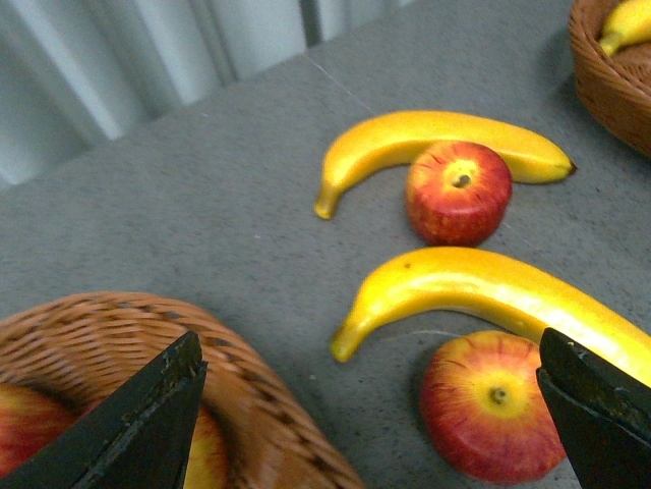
If I add a logo on one half, which half makes it overlap the apple located at (460, 182), left or right?
[a] left [b] right
b

Which side of the long yellow banana located at (484, 284) do I nudge, right or left, so it ends up closer to the middle of the image?
[a] right [b] left
a

Seen from the camera, does reaching the apple located at (460, 182) from its left put the hand between the slim banana located at (627, 25) and the apple located at (460, 182)?
[a] no [b] yes
a

If I crop the image to keep only what lies left of the gripper, will the long yellow banana located at (484, 284) still be in the crop?
[a] no [b] yes
a

